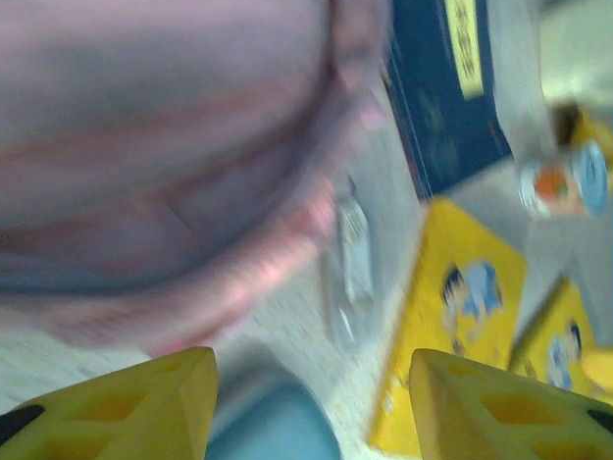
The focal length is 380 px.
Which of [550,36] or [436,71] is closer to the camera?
[436,71]

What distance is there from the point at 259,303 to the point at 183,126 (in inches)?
4.81

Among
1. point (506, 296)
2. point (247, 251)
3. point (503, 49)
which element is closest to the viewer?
point (247, 251)

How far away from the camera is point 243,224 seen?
17.6 centimetres

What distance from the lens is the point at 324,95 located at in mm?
204

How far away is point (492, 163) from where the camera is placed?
14.42 inches

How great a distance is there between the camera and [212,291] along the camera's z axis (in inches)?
6.42

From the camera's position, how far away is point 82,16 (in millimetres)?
137

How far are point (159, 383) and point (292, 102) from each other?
0.498ft

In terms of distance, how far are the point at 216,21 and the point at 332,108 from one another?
0.072m

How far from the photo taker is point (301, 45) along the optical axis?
7.49 inches

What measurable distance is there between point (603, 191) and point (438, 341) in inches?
10.80

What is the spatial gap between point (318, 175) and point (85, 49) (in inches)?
4.14

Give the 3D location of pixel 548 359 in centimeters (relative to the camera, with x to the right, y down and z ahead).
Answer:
(27.8, 14.8, 43.3)

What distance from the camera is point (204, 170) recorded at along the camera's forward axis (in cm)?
17.2

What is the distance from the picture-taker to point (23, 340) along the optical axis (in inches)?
6.77

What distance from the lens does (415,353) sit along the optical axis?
0.090m

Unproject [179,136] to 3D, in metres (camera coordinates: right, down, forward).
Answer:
(-0.054, -0.040, 0.162)

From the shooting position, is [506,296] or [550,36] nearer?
[506,296]

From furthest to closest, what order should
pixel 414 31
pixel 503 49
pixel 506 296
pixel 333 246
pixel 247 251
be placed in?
pixel 503 49 > pixel 506 296 > pixel 414 31 > pixel 333 246 > pixel 247 251

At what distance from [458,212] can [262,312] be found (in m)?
0.206

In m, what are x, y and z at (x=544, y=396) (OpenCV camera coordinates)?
(0.042, 0.030, 0.067)

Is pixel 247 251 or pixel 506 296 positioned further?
pixel 506 296
